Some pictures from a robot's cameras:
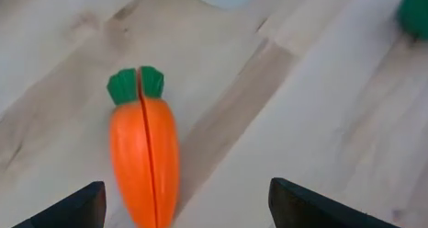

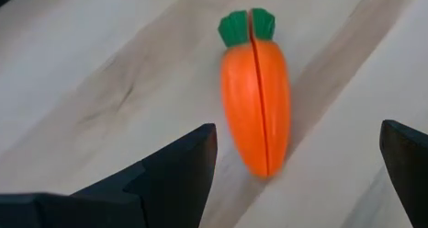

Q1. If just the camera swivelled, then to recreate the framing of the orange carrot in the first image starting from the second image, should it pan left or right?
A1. right

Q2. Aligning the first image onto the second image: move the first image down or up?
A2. up

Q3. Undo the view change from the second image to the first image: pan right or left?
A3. left

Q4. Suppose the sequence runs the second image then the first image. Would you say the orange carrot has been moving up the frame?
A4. no

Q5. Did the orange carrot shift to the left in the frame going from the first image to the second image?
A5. no

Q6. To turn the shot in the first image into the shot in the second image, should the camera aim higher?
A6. no

